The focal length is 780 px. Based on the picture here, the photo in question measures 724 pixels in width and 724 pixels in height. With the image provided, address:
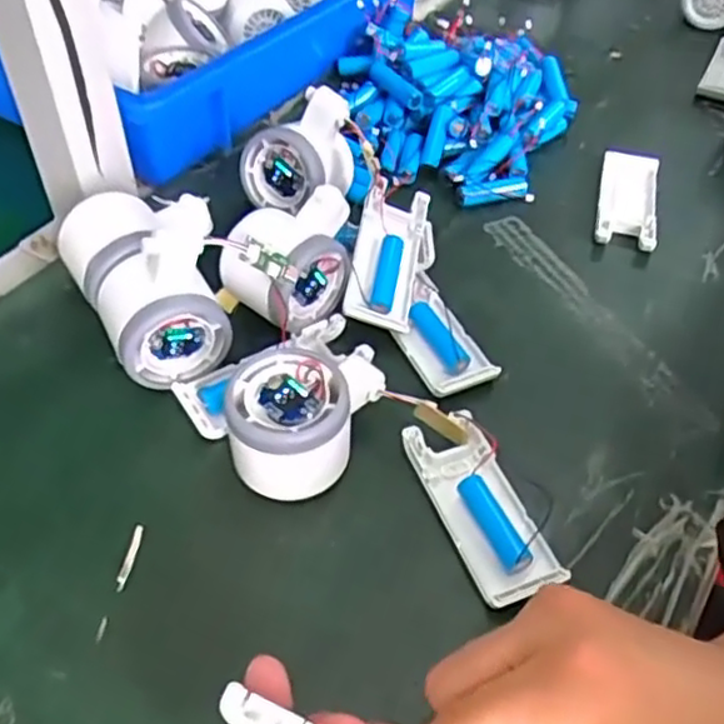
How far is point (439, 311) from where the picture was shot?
0.463 meters

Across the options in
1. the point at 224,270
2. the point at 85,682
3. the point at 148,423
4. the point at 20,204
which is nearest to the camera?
the point at 85,682

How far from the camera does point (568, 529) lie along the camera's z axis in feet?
1.215

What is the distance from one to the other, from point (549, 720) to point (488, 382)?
0.223 metres

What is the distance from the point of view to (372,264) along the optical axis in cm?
46.2

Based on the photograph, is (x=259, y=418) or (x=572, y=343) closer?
(x=259, y=418)

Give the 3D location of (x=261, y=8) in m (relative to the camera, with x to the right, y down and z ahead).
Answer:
(-0.082, -0.293, 0.656)

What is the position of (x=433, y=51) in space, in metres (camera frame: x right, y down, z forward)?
(0.056, -0.243, 0.616)

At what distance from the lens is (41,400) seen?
409 millimetres

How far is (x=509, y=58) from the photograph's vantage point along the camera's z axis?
0.636 metres

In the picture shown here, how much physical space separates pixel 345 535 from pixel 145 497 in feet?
0.324

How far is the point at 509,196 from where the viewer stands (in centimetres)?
54.5

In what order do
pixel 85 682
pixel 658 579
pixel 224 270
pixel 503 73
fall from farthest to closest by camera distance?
1. pixel 503 73
2. pixel 224 270
3. pixel 658 579
4. pixel 85 682

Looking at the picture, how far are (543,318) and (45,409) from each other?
0.941ft

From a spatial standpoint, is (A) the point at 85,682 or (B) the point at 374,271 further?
(B) the point at 374,271

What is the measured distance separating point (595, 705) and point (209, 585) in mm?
186

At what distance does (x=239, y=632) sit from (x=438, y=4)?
660 mm

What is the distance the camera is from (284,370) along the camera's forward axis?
1.236 ft

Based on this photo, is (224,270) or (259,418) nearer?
(259,418)

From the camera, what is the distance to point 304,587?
354 mm

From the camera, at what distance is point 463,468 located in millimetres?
390

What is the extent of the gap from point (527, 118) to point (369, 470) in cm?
32.7

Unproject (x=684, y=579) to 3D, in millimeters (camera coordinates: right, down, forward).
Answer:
(151, 102, 355)
